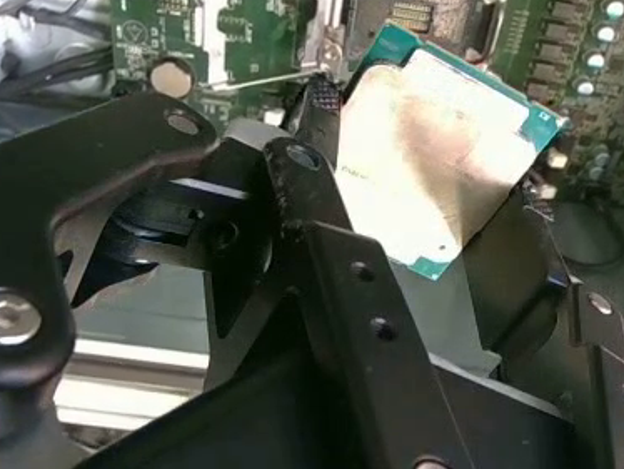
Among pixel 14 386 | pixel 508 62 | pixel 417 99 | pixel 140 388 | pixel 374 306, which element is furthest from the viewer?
pixel 508 62

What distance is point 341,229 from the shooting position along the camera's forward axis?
9.6 cm

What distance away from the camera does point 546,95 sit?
1.061ft

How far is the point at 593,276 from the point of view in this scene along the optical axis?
1.038ft

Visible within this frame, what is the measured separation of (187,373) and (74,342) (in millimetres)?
189

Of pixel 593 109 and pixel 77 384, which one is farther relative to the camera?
pixel 593 109

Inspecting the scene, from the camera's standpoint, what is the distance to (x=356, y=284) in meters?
0.08

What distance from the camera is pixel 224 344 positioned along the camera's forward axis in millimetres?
105

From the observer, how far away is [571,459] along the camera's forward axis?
8.3 cm

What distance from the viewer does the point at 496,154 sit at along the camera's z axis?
0.14 meters

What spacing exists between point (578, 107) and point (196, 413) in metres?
0.31

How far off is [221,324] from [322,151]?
3.6 cm

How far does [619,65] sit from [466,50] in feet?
0.25

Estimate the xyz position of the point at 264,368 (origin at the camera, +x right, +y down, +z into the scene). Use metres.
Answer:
(-0.005, 0.015, 0.077)

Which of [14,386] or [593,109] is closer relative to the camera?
[14,386]

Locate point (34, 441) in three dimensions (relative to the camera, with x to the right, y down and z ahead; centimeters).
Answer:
(-2.6, 1.9, 6.5)

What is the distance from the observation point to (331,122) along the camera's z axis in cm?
12.9

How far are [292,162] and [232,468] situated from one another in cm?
5.6

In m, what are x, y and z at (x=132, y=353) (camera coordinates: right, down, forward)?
(-0.064, 0.042, 0.247)

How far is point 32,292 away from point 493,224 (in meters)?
0.10

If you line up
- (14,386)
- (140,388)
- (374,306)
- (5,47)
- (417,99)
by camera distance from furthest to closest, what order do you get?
(5,47), (140,388), (417,99), (374,306), (14,386)

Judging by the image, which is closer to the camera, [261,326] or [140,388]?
[261,326]

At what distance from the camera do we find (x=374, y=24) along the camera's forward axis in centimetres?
30.9
